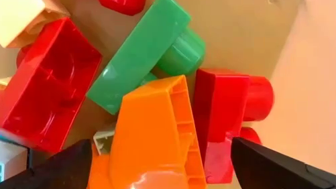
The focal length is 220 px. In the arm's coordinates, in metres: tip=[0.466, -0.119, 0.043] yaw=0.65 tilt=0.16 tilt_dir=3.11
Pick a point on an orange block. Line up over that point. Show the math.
Orange block: pixel (157, 151)
Going straight down, the gripper lands at: (167, 150)
Offset right in the picture ≈ -0.004 m
Offset up in the picture ≈ 0.008 m
Picture right, in the arm's axes = (cos(yaw), sin(yaw)) = (cos(0.65), sin(0.65)) = (0.796, 0.605)
Picture up, in the arm's axes = (-sin(yaw), cos(yaw)) = (-0.605, 0.796)
Move = offset right · picture right + offset up · picture up = -0.004 · (0.796, 0.605) + 0.008 · (-0.605, 0.796) = (-0.008, 0.004) m
Goal = tip + move = (0.466, -0.119) + (-0.008, 0.004) = (0.458, -0.115) m
Distance to move = √((-0.008)² + 0.004²) = 0.009 m
Lined up before the move (within 0.02 m)? 0.009 < 0.02, so yes
